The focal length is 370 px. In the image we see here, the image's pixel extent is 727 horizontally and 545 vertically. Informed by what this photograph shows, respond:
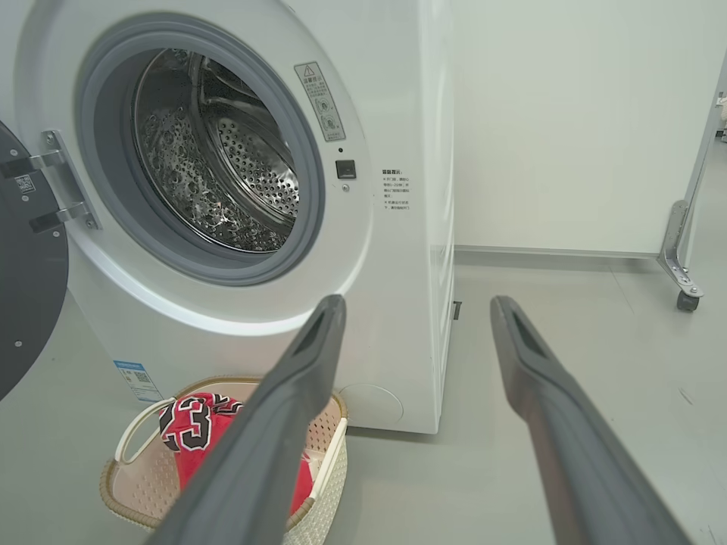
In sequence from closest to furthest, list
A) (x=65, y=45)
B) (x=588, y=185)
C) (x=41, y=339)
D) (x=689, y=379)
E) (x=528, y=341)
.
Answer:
(x=528, y=341) < (x=65, y=45) < (x=41, y=339) < (x=689, y=379) < (x=588, y=185)

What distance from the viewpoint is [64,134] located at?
0.473 meters

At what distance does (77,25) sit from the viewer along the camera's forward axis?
15.59 inches

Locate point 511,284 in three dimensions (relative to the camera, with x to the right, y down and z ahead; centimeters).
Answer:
(39.5, 3.4, 97.0)

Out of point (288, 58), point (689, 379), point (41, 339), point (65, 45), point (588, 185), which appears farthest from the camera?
point (588, 185)

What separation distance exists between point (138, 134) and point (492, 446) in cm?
68.5

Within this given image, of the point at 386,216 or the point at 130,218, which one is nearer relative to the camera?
the point at 386,216

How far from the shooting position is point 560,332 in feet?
2.559

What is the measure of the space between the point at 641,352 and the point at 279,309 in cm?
71.1

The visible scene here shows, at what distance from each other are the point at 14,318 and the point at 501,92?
3.004ft

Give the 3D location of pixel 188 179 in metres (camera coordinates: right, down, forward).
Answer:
(-0.320, -0.172, 0.716)

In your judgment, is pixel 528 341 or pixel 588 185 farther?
pixel 588 185

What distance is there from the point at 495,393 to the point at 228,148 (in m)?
0.710

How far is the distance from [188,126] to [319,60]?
1.614ft

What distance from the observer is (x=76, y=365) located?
0.880 metres

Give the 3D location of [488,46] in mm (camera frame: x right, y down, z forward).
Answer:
(266, -484, 765)

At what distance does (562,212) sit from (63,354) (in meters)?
1.256

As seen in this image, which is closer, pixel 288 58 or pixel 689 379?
pixel 288 58

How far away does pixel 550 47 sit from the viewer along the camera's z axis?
0.731 meters

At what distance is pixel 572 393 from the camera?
68mm

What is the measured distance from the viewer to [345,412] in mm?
496

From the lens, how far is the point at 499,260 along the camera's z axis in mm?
1089

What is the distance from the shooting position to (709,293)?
2.721 ft
